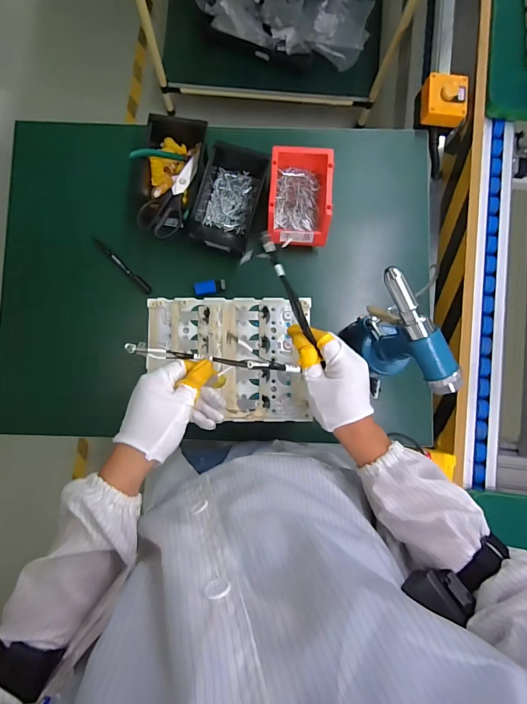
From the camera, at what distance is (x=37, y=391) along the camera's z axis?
721 mm

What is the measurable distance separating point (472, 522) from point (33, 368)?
75.9 cm

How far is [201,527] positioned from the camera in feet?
1.14

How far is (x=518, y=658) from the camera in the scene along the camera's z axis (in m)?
0.28

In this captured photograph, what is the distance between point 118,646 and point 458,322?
0.70 m

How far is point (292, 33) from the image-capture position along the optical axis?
149.6cm

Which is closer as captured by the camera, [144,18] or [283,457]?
[283,457]

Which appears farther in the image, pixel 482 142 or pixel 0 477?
pixel 0 477

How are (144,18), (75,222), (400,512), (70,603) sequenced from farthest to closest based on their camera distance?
(144,18), (75,222), (400,512), (70,603)

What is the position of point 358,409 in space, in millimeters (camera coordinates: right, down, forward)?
(110, 67, 444)

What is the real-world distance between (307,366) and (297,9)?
169.3cm

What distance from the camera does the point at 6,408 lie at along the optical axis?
687mm

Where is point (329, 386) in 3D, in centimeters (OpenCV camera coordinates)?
(7.4, 4.0, 43.2)

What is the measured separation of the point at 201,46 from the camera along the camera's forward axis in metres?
1.47

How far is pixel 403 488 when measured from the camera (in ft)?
1.33

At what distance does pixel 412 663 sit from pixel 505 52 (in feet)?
3.33

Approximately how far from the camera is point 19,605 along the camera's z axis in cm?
33.1

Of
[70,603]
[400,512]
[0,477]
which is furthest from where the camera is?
[0,477]

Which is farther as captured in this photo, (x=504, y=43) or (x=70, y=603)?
(x=504, y=43)

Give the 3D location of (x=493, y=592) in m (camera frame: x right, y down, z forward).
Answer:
(0.214, 0.225, 0.360)

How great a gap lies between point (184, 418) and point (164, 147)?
0.55m

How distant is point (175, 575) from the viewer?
28.2 cm

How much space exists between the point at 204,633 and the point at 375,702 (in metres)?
0.10
